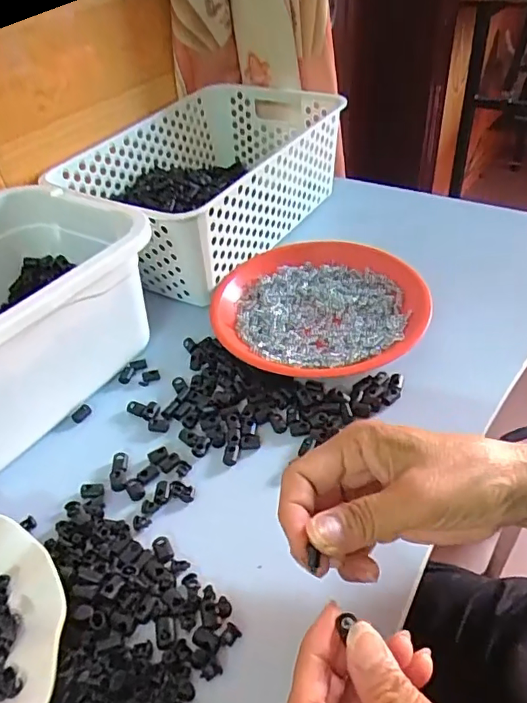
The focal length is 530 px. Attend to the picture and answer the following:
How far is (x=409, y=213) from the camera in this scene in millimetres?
658

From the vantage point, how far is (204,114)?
2.234 feet

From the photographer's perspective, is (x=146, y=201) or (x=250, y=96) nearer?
(x=146, y=201)

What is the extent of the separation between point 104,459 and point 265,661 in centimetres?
18.8

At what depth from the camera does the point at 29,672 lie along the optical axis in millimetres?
275

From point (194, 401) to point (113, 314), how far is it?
4.16 inches

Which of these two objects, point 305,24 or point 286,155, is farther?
point 305,24

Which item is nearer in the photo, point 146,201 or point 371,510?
point 371,510

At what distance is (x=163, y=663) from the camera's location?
0.939ft

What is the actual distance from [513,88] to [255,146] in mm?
1055

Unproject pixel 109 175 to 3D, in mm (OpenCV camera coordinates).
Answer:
(-172, -196, 591)

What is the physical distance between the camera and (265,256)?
553mm

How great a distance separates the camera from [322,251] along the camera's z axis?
554 millimetres

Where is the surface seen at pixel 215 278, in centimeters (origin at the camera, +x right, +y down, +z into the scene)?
(-4.7, -7.1, 51.6)

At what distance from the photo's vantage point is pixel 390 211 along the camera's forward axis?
2.187 ft

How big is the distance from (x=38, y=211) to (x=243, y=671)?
16.48 inches

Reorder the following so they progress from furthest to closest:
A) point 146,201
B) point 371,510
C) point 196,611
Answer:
point 146,201 > point 196,611 > point 371,510

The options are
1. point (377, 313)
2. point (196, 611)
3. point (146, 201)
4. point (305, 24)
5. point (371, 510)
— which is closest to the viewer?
point (371, 510)

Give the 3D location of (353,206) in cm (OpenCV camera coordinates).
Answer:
(11.5, -18.5, 67.6)

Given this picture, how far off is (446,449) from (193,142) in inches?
21.73

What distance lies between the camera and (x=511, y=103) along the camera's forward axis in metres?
1.427

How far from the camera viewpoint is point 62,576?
310mm

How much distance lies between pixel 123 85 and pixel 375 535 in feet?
1.876
